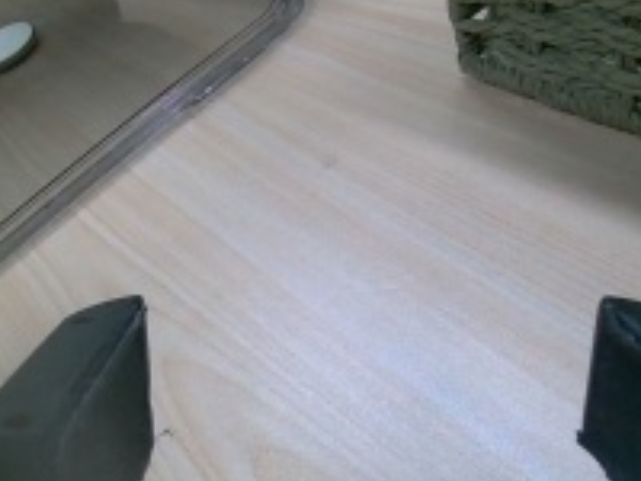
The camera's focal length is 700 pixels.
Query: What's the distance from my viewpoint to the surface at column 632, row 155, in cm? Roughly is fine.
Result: 19 cm
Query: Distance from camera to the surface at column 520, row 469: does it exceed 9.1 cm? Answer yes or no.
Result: yes
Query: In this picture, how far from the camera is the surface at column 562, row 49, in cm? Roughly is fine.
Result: 19 cm
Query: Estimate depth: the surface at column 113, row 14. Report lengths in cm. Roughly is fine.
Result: 35 cm
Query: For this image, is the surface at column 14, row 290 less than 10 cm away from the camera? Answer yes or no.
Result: no
